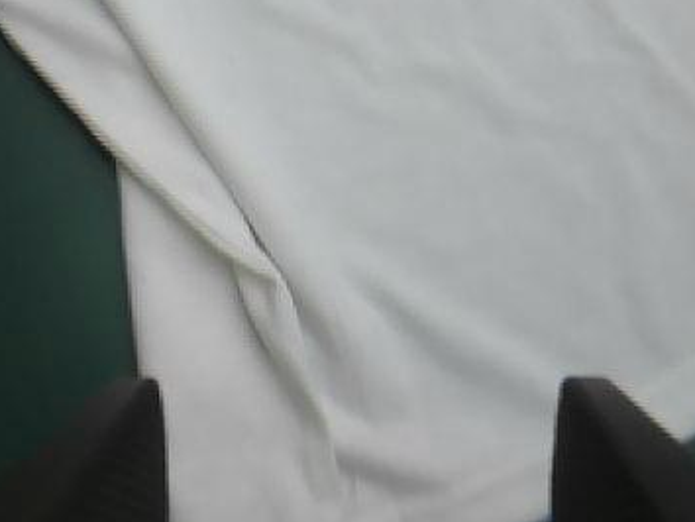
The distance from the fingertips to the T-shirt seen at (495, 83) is 23.2 centimeters.
